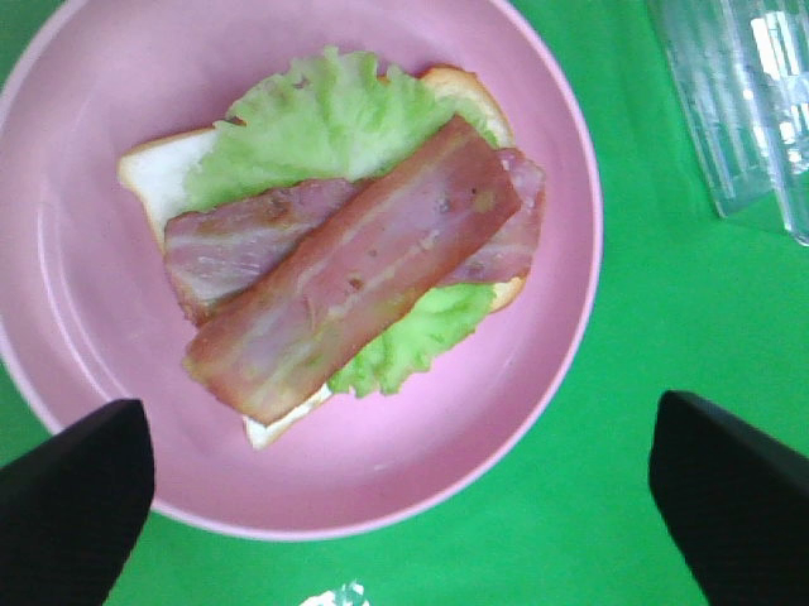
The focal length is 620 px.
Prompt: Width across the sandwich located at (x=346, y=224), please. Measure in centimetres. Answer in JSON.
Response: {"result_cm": 13}

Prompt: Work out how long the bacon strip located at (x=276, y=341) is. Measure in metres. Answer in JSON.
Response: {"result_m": 0.13}

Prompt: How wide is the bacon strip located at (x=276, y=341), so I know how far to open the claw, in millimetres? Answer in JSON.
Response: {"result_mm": 42}

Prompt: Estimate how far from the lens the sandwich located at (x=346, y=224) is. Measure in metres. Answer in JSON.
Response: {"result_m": 0.21}

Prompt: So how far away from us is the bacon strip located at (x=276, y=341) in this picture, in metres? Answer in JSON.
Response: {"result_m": 0.21}

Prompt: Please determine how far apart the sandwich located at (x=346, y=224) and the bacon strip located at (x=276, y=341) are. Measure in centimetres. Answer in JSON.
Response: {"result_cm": 5}

